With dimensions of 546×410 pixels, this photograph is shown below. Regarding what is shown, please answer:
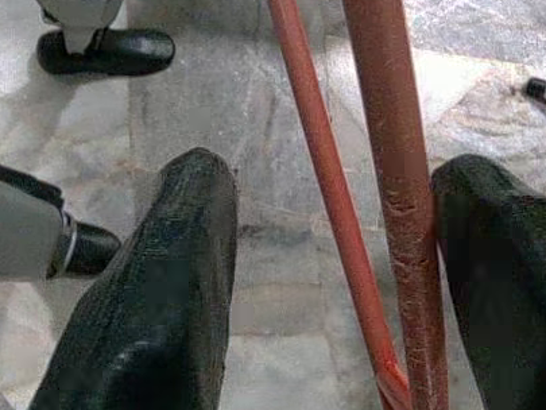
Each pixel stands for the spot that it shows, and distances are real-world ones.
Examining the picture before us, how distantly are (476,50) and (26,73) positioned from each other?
0.706m

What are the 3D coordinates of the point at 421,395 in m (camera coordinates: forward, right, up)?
(0.123, 0.033, -0.042)

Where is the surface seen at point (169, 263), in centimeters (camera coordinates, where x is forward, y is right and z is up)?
(6.6, -1.2, -0.7)

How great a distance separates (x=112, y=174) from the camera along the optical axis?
2.575 feet

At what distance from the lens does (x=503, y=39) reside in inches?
35.61

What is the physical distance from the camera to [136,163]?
0.792 metres

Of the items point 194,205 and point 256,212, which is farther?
point 256,212

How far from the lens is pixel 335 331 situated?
2.647 feet

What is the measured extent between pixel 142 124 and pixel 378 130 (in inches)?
30.01

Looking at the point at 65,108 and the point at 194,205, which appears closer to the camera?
the point at 194,205

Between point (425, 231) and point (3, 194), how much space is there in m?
0.329

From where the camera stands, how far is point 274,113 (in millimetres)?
824

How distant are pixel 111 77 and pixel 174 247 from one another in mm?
789

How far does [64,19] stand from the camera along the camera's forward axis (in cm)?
55.9

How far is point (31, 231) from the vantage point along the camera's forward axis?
1.270 feet

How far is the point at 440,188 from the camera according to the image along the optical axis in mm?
93

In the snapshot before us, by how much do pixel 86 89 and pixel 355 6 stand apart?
0.785 metres

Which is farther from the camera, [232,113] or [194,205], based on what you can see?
[232,113]

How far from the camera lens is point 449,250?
0.094 meters

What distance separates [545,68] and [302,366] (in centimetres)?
64.5

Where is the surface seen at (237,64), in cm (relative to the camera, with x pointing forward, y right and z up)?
(82.5, -5.4, 21.5)
